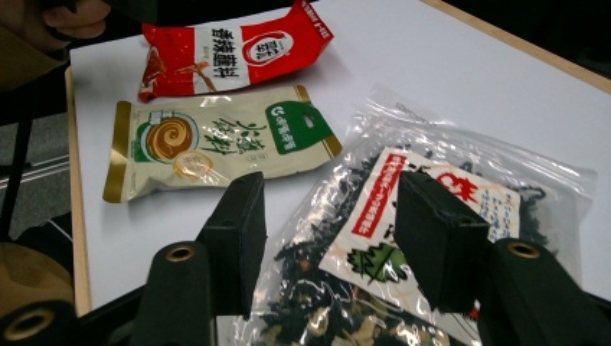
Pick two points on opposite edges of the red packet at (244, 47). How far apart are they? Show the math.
True size ≈ 19.9 cm
Opposite edges: (148, 63), (331, 34)
Size in pixels = √((331 - 148)² + (63 - 34)²) = 185 px
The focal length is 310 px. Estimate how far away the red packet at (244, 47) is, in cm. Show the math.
Distance from the camera = focal length × true size / size in pixels = 310 × 19.9 / 185 = 33.3 cm
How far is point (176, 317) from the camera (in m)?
0.05
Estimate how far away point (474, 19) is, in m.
0.49
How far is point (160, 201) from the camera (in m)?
0.24
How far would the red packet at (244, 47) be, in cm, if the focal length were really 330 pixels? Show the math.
Distance from the camera = focal length × true size / size in pixels = 330 × 19.9 / 185 = 35.5 cm
